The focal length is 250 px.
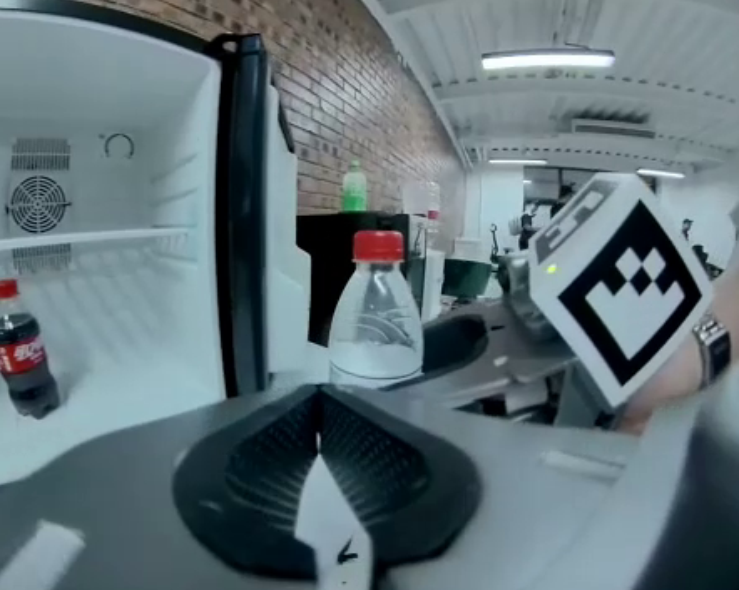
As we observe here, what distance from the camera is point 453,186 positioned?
407.4 cm

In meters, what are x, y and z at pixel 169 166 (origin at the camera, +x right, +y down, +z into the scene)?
(-0.260, -0.170, 0.240)

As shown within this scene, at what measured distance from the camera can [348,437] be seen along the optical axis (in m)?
0.093

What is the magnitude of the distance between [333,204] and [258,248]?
92.1 centimetres

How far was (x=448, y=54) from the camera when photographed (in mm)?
2040

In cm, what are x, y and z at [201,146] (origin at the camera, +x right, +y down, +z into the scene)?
(-17.3, -15.8, 20.0)

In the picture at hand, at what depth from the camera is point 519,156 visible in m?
4.797

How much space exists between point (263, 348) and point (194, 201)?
0.618 feet

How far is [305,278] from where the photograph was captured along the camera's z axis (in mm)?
587

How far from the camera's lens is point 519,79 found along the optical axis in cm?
231.2

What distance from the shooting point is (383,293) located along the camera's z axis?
0.513 ft

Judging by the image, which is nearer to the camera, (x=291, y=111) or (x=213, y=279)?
(x=213, y=279)

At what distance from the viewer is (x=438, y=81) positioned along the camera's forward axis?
2.591 m

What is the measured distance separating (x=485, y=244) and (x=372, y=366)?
19.400 feet

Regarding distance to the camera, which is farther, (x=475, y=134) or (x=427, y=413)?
(x=475, y=134)

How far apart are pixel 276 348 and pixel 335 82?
121.3 centimetres

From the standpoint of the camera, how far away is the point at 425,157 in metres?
2.381

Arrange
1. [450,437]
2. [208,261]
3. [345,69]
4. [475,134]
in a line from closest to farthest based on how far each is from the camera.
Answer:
[450,437] < [208,261] < [345,69] < [475,134]

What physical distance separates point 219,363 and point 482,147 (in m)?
6.027

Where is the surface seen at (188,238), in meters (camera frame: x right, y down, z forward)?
(-0.209, -0.063, 0.239)

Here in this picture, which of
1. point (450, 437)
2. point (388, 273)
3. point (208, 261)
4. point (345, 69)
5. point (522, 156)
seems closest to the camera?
point (450, 437)

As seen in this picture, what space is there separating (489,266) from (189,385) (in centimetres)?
287.8

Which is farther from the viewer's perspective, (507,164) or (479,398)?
(507,164)
